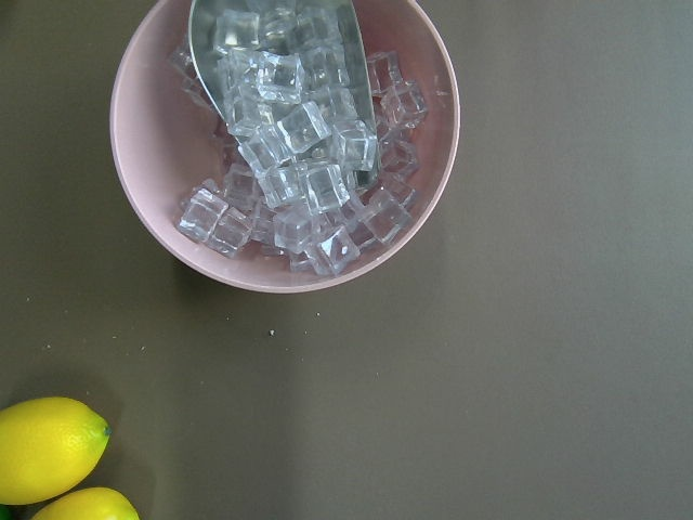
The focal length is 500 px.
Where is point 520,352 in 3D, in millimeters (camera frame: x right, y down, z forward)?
(129, 70, 372)

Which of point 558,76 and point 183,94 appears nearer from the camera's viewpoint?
point 183,94

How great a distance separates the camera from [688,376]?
0.367 m

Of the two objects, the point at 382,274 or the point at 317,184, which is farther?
the point at 382,274

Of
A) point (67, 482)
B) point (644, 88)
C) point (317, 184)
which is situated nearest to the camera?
point (317, 184)

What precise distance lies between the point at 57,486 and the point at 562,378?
0.362m

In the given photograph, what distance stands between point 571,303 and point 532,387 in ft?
0.225

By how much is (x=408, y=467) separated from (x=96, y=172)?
0.328 m

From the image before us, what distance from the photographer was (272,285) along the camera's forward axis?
289mm

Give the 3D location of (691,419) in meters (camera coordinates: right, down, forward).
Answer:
(0.254, 0.119, 0.366)

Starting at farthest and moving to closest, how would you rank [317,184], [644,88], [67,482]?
[644,88], [67,482], [317,184]

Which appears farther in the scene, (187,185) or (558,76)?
(558,76)

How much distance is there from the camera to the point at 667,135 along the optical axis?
373mm

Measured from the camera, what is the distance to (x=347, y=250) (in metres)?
0.305

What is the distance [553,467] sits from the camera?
36.9 centimetres

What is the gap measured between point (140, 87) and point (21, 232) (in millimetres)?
175

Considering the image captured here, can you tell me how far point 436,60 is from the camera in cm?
29.3

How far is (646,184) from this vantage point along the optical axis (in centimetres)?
37.2

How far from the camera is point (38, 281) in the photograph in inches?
15.22

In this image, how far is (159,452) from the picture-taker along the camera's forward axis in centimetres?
37.9

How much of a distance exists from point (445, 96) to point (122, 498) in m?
0.350

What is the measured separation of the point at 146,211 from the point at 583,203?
305 millimetres

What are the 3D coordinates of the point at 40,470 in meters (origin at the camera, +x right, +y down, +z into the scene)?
(-0.201, 0.140, 0.327)
